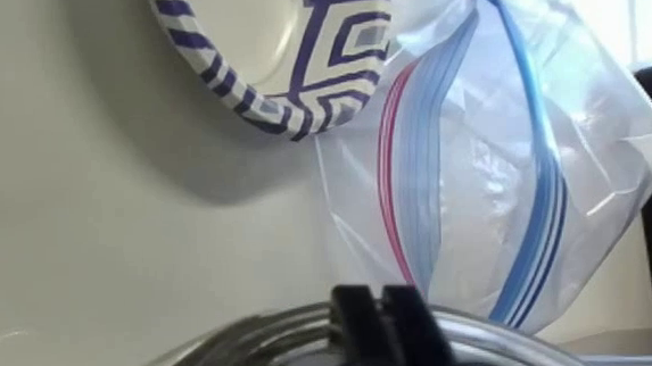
(1) From the camera's point of view, which is nearer: the point at (424,225) or the point at (646,16)?
Solution: The point at (424,225) is closer to the camera.
(2) Can you measure the point at (46,334) to the point at (424,225)? Round it.
Solution: Somewhere around 16 cm.
(3) Camera distance of the point at (113,304)? Round it.
Solution: It's roughly 28 cm from the lens.
(4) Compared with the point at (27,204), is the point at (138,175) farther from the camera?
Solution: yes
